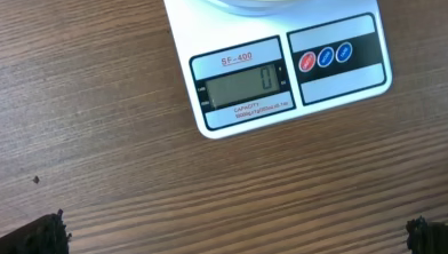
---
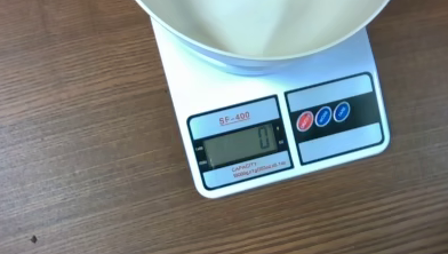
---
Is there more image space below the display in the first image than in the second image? yes
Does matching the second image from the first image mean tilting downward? no
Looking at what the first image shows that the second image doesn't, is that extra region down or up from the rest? down
